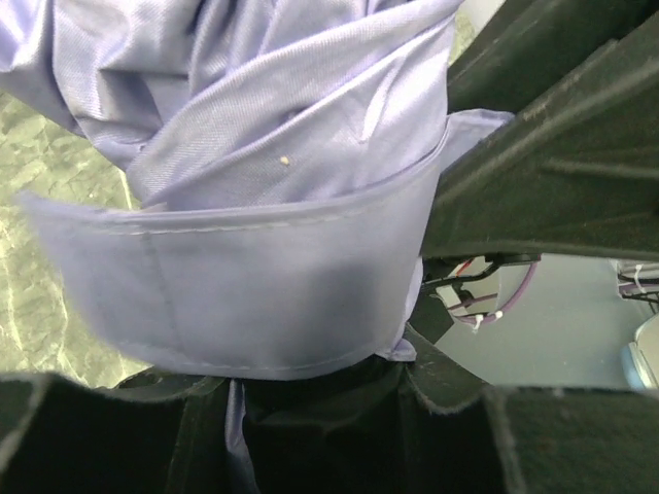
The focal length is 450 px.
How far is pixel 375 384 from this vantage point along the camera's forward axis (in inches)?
3.22

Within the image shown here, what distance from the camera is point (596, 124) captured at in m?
0.087

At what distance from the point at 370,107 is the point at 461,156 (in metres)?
0.040

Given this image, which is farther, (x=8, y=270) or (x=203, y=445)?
(x=8, y=270)

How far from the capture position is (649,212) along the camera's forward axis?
112mm

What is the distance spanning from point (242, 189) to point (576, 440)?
50 millimetres

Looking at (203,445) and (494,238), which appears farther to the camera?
(494,238)

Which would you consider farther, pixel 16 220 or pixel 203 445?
pixel 16 220

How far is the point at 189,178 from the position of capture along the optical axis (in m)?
0.065

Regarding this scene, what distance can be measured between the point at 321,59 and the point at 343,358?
0.051 m

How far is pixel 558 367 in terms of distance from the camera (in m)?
0.532

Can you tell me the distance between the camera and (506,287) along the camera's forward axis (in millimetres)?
510

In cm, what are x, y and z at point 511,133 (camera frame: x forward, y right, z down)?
(8.9, 3.7, -2.3)

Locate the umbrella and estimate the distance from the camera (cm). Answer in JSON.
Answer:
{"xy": [252, 279], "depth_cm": 6.7}

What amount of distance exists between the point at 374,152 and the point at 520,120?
0.043 metres

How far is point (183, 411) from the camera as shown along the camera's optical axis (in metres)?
0.061

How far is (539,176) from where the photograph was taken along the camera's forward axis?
0.306 feet

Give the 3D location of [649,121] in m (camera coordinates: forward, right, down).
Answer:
(0.090, 0.068, -0.026)
